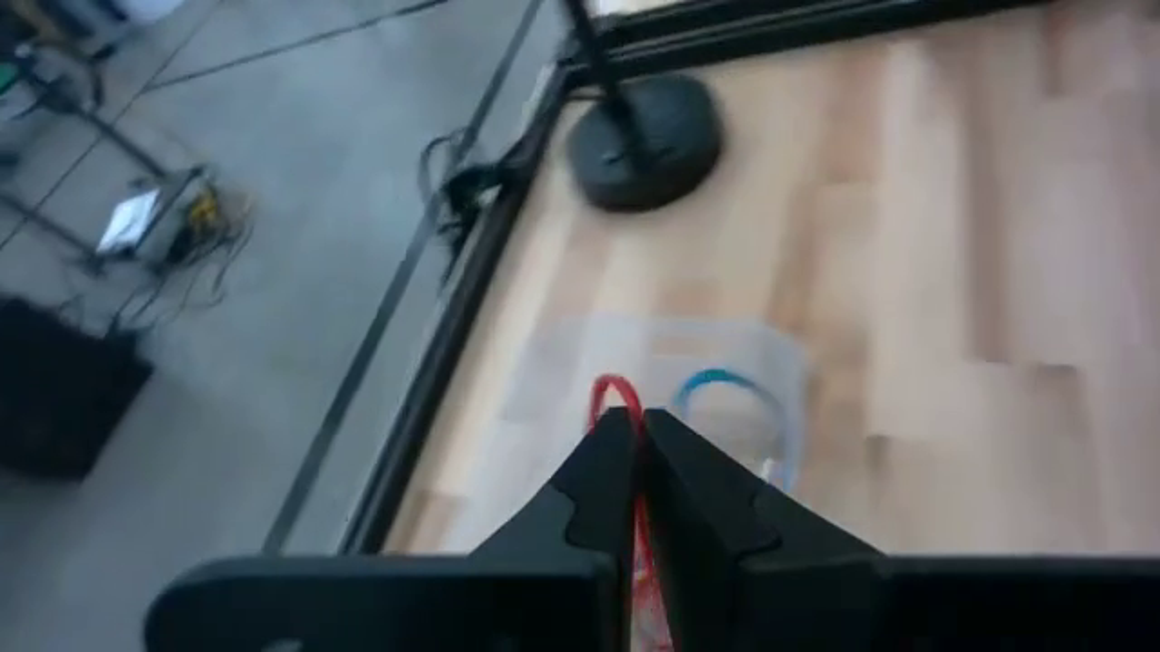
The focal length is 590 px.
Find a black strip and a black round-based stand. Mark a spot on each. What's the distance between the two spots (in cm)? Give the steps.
Black strip: pixel (356, 372), depth ≈ 181.6 cm
Black round-based stand: pixel (629, 183), depth ≈ 42.6 cm
Offset in the image plane ≈ 77.8 cm
Depth offset = 181.6 − 42.6 = 139.0 cm
Total distance = √(offset in the image plane² + depth offset²) = √(77.8² + 139.0²) = 159.3 cm
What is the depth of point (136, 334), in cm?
246.3
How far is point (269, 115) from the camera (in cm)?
313.2
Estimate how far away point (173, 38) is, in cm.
398.9
